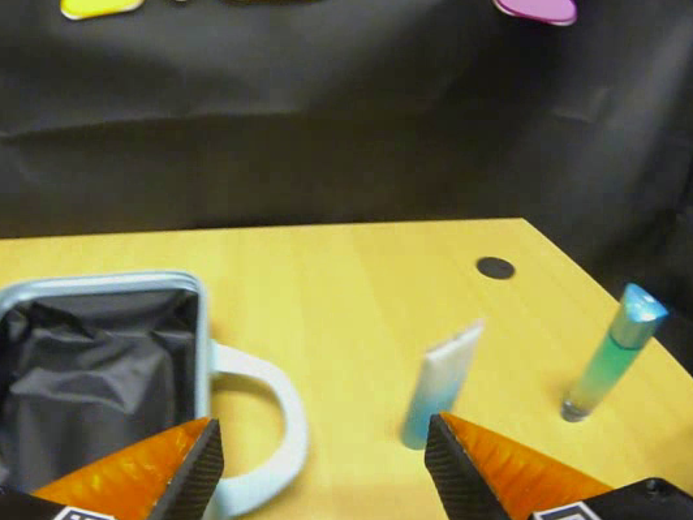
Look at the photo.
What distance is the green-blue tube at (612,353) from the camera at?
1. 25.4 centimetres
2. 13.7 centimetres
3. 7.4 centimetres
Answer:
1. 25.4 centimetres
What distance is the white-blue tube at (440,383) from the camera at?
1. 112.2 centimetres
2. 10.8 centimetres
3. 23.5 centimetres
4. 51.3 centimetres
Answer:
3. 23.5 centimetres
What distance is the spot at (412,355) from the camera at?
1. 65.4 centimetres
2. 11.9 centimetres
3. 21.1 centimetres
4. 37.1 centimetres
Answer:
4. 37.1 centimetres
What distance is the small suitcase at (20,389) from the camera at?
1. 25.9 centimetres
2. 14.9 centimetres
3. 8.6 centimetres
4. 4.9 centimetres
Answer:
1. 25.9 centimetres
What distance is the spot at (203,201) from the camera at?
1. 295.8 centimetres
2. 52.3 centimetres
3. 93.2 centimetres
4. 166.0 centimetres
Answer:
2. 52.3 centimetres
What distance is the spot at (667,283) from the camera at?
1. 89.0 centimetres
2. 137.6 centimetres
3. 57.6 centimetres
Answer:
3. 57.6 centimetres
